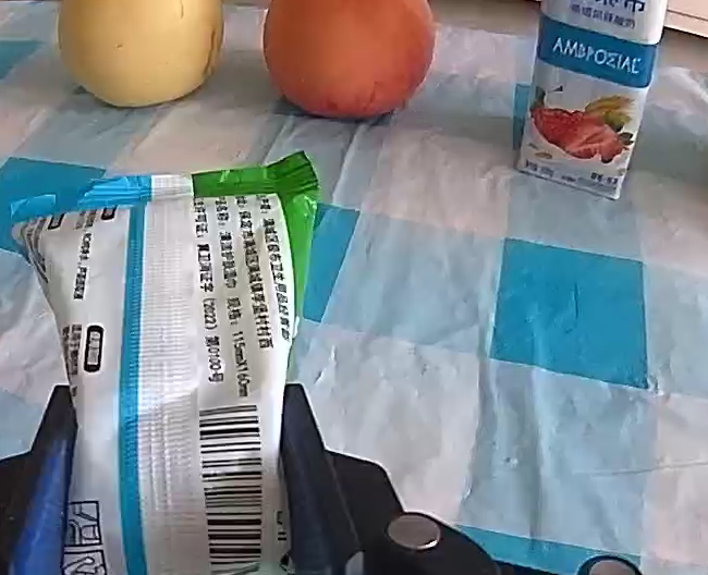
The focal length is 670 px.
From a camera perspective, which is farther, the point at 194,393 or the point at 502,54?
the point at 502,54

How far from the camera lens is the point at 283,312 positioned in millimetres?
117

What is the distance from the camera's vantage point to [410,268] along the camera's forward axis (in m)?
0.23

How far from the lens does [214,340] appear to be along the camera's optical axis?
0.11 meters

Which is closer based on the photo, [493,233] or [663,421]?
[663,421]

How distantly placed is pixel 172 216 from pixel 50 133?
0.20m

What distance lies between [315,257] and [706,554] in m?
0.16

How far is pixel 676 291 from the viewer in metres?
0.23

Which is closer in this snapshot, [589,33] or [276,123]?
[589,33]

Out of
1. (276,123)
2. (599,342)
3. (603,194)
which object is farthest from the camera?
(276,123)

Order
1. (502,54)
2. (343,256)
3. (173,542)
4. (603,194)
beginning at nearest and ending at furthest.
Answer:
(173,542) < (343,256) < (603,194) < (502,54)

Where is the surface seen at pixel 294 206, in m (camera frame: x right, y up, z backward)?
(-0.011, 0.016, -0.130)

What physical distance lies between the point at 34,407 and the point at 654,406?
193 millimetres

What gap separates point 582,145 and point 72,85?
0.25 metres

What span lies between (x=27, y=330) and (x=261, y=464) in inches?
5.58

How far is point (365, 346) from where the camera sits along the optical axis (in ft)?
0.69

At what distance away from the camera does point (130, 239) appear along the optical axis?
120 millimetres

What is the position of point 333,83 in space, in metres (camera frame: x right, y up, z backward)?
(-0.006, 0.083, -0.268)

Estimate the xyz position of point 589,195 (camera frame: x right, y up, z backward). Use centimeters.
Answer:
(9.8, 3.5, -26.1)

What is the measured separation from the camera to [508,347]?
0.689 feet

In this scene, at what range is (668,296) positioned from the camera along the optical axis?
0.22 m

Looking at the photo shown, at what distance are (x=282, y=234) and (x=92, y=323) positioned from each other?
1.53 inches

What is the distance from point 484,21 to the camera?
1266 mm
